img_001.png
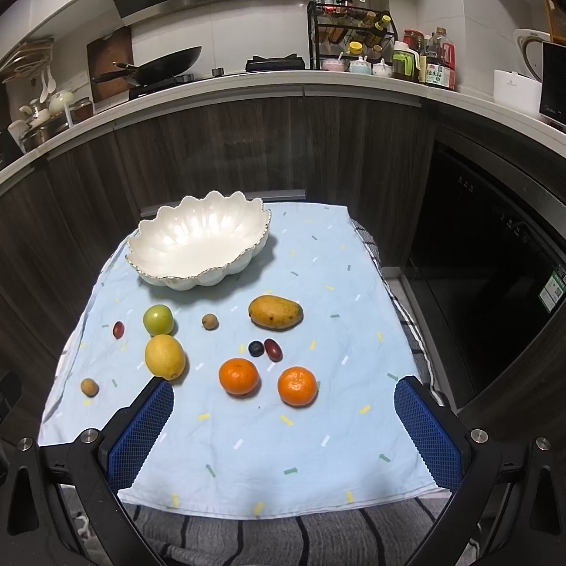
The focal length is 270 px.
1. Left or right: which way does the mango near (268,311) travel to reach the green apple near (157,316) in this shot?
left
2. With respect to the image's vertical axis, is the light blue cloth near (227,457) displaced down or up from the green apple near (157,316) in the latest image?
down
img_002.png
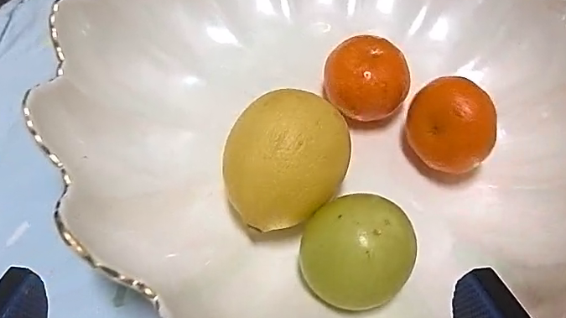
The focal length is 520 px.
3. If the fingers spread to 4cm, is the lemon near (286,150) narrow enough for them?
no
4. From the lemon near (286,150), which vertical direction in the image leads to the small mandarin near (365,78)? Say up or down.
up
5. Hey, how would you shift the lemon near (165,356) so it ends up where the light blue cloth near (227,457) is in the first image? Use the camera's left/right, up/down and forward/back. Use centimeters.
right by 8.3cm, down by 10.5cm and back by 4.3cm
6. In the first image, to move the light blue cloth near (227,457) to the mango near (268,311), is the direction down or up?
up
